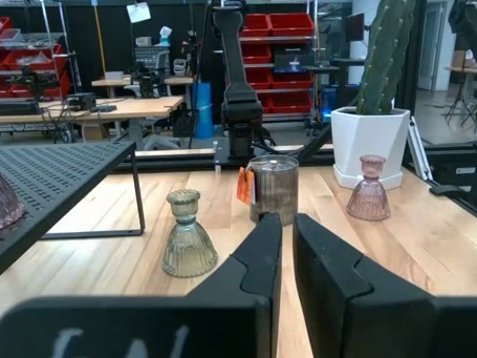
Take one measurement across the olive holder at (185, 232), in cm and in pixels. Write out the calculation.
Real span ≈ 10.5 cm
Opposite edges: (190, 189), (190, 277)
Apparent span = 277 - 189 = 88 px
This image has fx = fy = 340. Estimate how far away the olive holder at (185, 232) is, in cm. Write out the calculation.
Distance = focal length · real span / apparent span = 340 · 10.5 / 88 = 40.6 cm
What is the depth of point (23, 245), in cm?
22.7
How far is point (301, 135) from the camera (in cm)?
422.7
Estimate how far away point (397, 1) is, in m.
0.557
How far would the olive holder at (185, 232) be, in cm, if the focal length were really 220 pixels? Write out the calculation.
Distance = focal length · real span / apparent span = 220 · 10.5 / 88 = 26.2 cm
